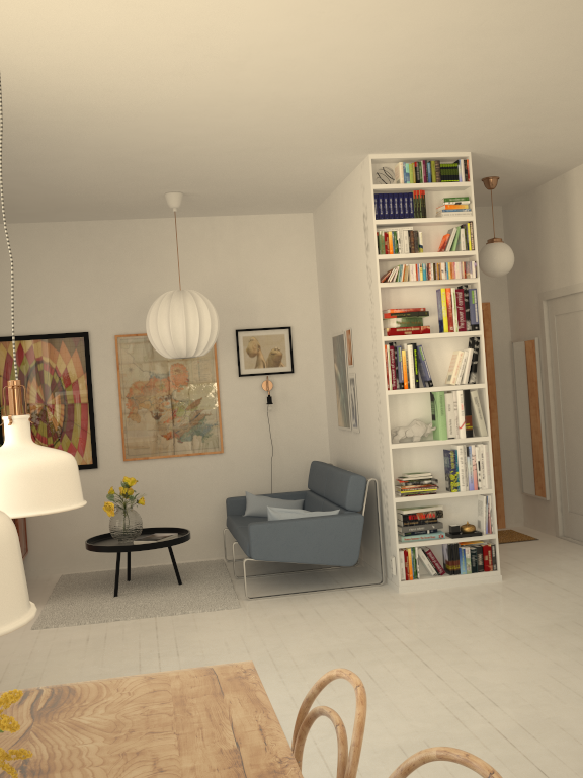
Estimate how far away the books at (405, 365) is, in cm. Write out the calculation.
Endpoints: (403, 346), (407, 389)
True size ≈ 28.8 cm
Size in the image = √((407 − 403)² + (389 − 346)²) = 43 px
Focal length ≈ 900 px
Distance = focal length × true size ÷ size in the image = 900 × 28.8 ÷ 43 = 602.8 cm
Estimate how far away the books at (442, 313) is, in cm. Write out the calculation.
Endpoints: (441, 288), (444, 332)
True size ≈ 30.2 cm
Size in the image = √((444 − 441)² + (332 − 288)²) = 44 px
Distance = focal length × true size ÷ size in the image = 900 × 30.2 ÷ 44 = 617.7 cm
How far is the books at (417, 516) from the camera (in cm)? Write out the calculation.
Endpoints: (397, 517), (443, 514)
True size ≈ 31.4 cm
Size in the image = √((443 − 397)² + (517 − 514)²) = 46 px
Distance = focal length × true size ÷ size in the image = 900 × 31.4 ÷ 46 = 614.3 cm
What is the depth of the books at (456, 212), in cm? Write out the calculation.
Endpoints: (436, 212), (471, 212)
True size ≈ 24.4 cm
Size in the image = 471 − 436 = 35 px
Distance = focal length × true size ÷ size in the image = 900 × 24.4 ÷ 35 = 627.4 cm
